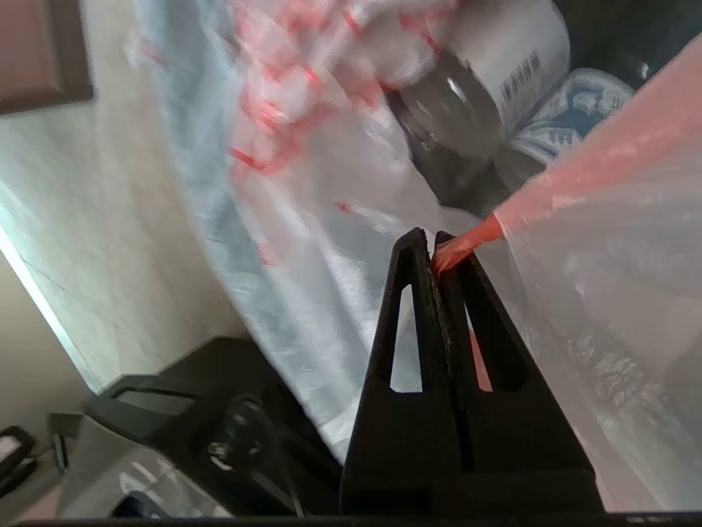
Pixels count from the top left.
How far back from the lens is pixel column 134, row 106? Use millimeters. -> 601 mm
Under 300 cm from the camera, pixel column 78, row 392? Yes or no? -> yes
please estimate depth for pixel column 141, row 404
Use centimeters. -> 43.6 cm
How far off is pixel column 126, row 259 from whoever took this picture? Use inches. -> 30.6 in
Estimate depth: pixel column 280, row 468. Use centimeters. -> 36.7 cm
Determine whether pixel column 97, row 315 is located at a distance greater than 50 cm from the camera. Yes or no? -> yes
